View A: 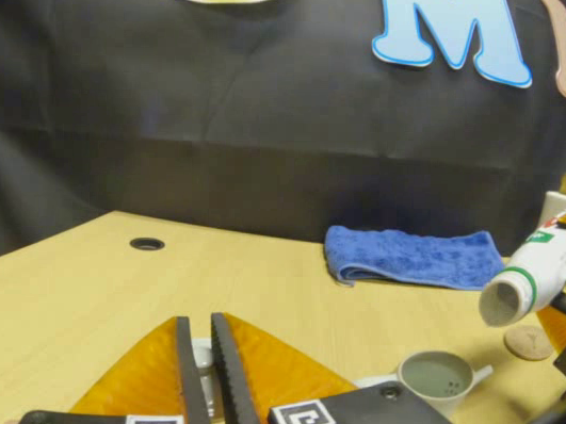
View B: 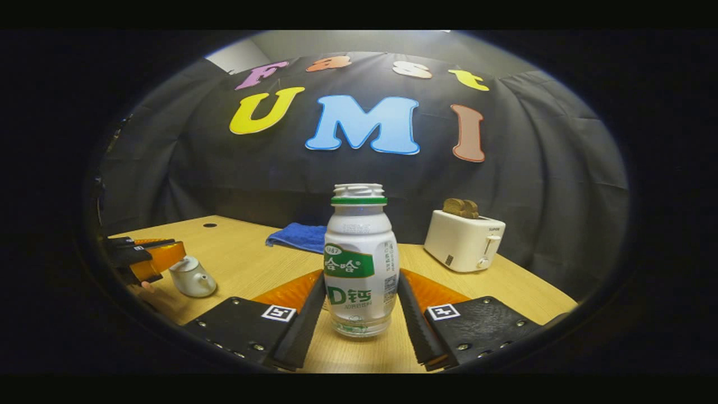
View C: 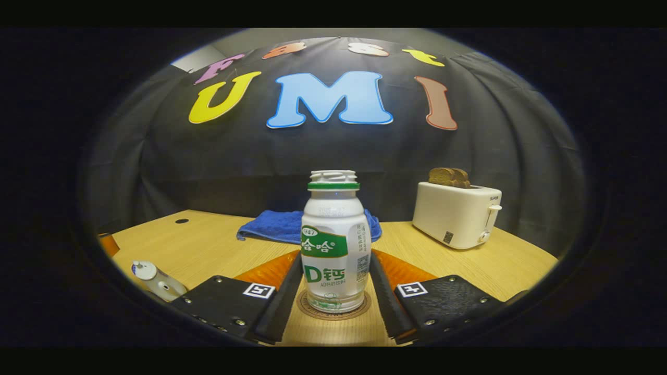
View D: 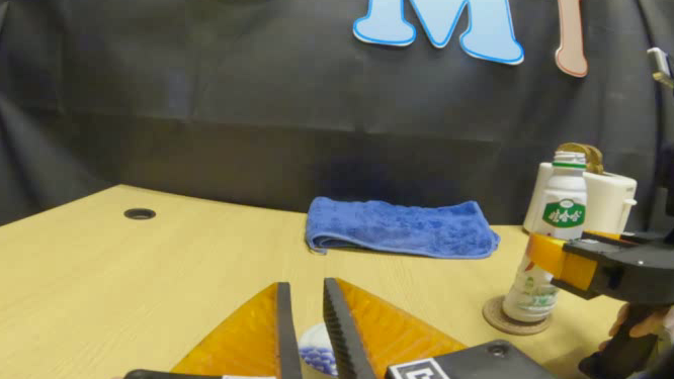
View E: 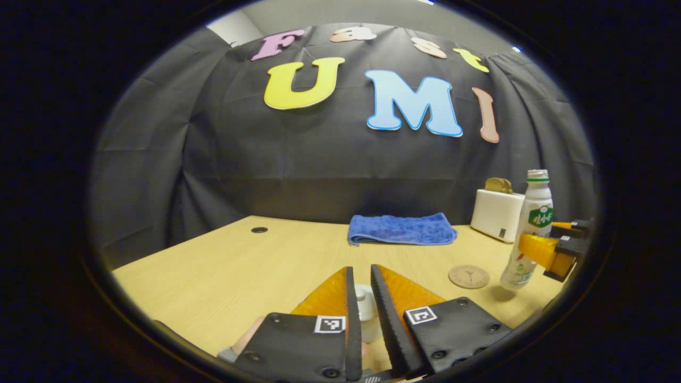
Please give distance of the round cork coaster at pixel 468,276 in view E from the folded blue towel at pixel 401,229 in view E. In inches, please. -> Roughly 10.9 in
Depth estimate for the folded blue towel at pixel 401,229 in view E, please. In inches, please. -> Roughly 18.7 in
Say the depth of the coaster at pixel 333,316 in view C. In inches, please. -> Roughly 5.7 in
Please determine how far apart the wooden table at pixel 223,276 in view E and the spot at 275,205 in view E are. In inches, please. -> Roughly 17.4 in
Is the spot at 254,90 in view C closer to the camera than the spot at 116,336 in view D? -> No
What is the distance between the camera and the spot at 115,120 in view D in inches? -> Roughly 21.8 in
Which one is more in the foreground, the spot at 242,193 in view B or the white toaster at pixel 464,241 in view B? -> The white toaster at pixel 464,241 in view B
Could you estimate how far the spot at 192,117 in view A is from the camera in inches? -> Roughly 23.1 in
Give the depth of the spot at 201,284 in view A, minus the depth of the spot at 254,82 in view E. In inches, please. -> -5.6 in
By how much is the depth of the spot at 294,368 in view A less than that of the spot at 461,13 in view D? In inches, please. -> 16.1 in
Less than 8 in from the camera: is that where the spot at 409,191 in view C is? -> No
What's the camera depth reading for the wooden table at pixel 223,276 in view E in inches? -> Roughly 8.9 in
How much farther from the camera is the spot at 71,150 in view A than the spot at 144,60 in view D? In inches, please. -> 3.1 in
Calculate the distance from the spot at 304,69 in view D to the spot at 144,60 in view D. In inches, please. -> Roughly 13.3 in
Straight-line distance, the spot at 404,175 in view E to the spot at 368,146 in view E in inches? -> Roughly 6.6 in
